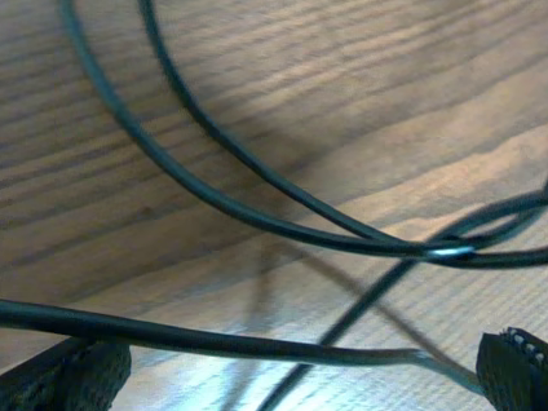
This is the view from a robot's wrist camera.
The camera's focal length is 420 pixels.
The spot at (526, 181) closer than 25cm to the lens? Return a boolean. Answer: true
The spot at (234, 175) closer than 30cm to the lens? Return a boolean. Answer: true
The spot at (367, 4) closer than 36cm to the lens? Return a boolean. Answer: true
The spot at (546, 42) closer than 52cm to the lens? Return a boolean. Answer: true
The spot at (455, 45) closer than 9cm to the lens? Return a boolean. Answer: false
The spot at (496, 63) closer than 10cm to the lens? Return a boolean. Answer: false
